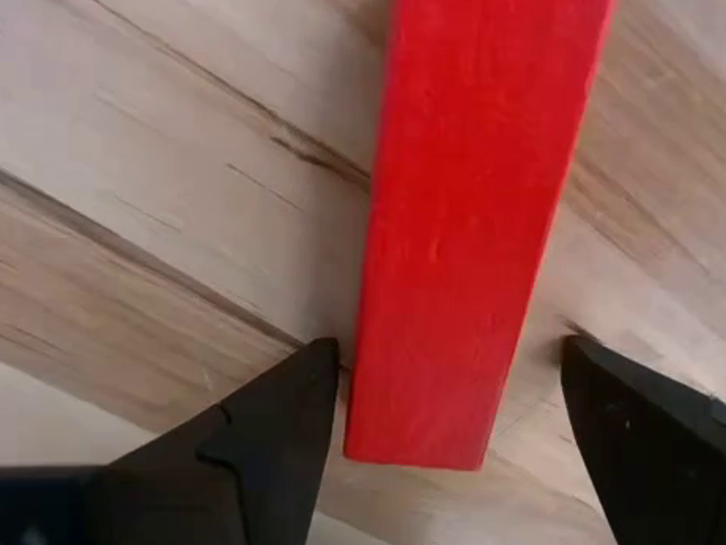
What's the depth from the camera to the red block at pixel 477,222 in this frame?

Close to 3.1 inches.

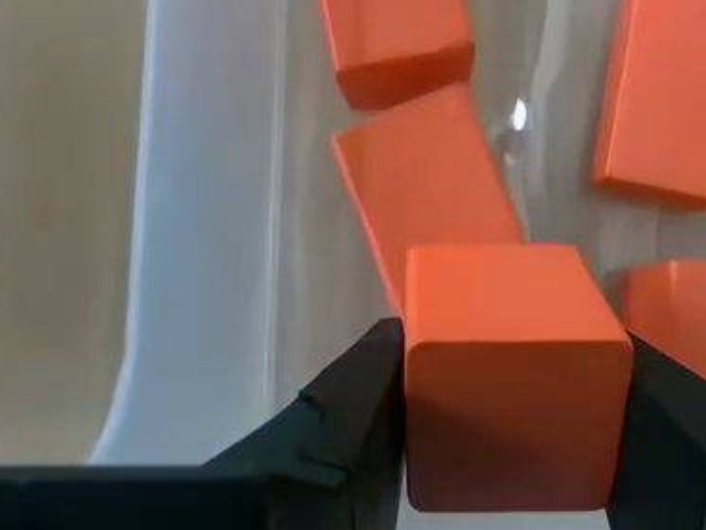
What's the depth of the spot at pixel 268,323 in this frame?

Close to 6.0 inches.

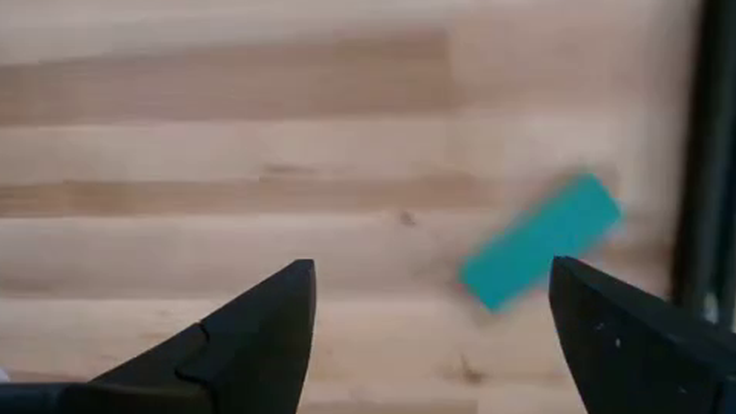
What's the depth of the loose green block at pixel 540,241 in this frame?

Close to 9.1 inches.

